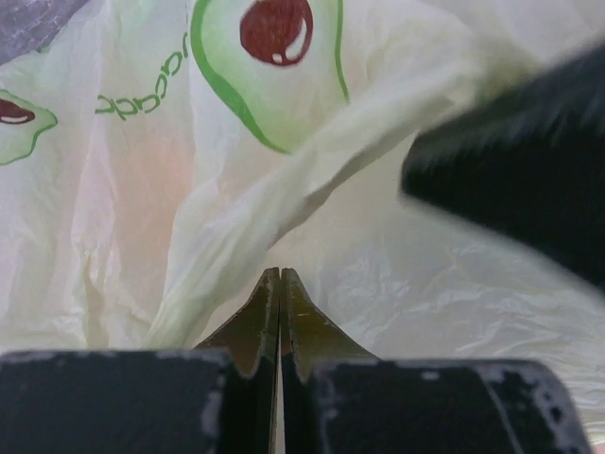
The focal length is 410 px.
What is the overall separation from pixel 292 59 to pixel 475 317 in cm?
12.3

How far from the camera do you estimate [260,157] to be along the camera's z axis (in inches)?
4.33

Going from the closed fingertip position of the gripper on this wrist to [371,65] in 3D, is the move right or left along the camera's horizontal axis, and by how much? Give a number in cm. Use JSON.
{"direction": "right", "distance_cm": 2.6}

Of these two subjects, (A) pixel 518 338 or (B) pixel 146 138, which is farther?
(A) pixel 518 338

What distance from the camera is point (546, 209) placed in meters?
0.071

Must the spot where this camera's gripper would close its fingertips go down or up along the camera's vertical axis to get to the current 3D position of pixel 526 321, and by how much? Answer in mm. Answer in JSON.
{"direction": "down", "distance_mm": 19}

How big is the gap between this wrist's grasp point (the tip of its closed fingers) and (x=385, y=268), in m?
0.045

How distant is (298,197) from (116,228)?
6.2cm

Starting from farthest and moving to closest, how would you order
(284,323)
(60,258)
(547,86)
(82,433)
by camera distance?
(60,258) → (284,323) → (547,86) → (82,433)

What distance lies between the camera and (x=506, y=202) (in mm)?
75

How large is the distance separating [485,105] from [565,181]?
0.065 ft

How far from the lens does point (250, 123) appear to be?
0.359 ft

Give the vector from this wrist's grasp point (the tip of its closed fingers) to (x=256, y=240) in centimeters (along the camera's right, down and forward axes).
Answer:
(-0.4, -1.5, -4.6)

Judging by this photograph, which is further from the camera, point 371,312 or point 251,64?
point 371,312

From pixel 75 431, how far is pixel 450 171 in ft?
0.224

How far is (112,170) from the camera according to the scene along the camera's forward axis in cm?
13.4

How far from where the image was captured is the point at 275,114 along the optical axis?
11.0 centimetres

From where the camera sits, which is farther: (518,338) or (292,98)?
(518,338)

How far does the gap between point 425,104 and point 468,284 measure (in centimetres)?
8.9

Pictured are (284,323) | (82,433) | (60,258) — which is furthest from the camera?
(60,258)

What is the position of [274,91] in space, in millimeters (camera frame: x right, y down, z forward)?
(-8, -36, 110)

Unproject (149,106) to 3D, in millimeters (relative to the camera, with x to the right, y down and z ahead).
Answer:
(-55, -43, 145)

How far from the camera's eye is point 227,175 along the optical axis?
0.359ft

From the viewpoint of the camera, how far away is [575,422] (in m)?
0.031

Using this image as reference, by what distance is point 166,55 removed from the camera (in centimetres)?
14.9

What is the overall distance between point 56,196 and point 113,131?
1.14 inches

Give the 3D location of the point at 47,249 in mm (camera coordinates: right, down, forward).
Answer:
(-79, 7, 123)
